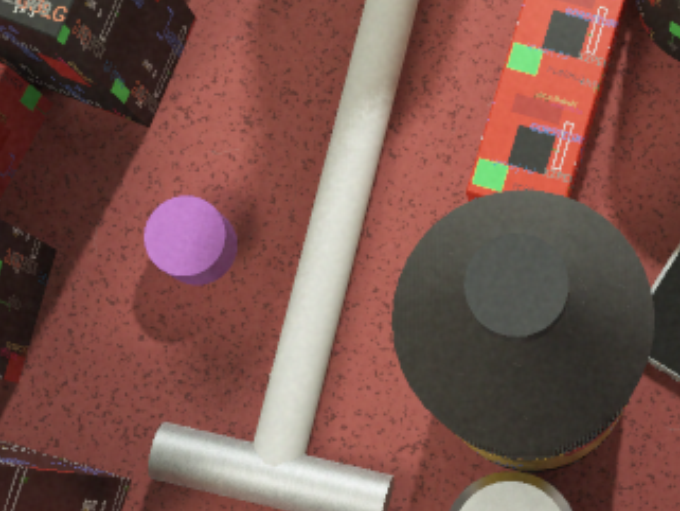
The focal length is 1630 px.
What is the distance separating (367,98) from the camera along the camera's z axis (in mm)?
776

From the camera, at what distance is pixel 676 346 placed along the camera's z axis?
755 mm

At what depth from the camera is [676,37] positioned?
0.749 m

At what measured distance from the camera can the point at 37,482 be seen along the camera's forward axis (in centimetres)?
65.3

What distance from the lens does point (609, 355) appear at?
51.3cm

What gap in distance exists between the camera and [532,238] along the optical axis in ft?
1.532

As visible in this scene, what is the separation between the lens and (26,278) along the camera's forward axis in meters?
0.779
